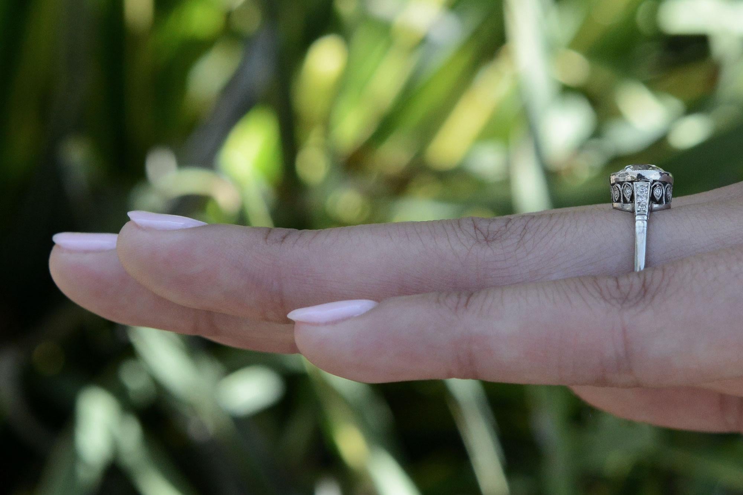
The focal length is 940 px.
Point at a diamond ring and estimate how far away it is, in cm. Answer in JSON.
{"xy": [641, 199], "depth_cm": 14.8}
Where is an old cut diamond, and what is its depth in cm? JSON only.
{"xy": [642, 168], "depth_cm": 14.9}
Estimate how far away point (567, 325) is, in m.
0.13
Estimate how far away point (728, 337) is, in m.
0.13
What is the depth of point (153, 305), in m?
0.15
